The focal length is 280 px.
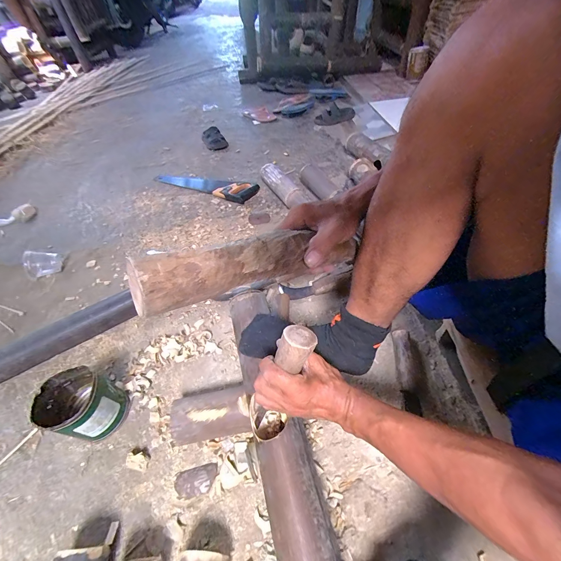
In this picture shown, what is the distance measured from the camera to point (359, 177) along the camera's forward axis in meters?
0.93

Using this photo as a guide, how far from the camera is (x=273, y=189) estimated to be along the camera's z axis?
39.06 inches

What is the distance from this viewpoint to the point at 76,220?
37.38 inches

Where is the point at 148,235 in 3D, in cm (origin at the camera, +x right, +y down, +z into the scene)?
(-42.5, -14.6, 88.9)

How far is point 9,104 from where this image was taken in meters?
1.43

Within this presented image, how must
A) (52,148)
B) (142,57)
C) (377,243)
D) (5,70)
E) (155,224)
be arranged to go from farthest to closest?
(142,57), (5,70), (52,148), (155,224), (377,243)

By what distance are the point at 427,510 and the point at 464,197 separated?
46.9 centimetres

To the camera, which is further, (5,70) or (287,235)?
(5,70)

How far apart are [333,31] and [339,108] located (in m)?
0.76

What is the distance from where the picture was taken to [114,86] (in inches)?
68.39

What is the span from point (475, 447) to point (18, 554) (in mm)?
638

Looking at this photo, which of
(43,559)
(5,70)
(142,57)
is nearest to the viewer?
(43,559)

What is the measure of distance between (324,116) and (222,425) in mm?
1409

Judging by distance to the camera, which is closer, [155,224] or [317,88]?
[155,224]

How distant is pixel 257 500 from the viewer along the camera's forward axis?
441 mm

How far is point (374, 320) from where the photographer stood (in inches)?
15.78

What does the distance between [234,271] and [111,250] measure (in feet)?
2.56

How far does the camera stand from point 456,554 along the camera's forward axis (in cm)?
38.9

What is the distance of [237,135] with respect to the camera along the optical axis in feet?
4.24

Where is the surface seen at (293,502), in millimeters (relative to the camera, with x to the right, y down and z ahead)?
(16, 289, 357)

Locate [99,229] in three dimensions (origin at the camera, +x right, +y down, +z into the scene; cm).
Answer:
(-61.0, -17.1, 92.5)

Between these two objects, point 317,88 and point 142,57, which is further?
point 142,57

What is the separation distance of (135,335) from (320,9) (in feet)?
6.62
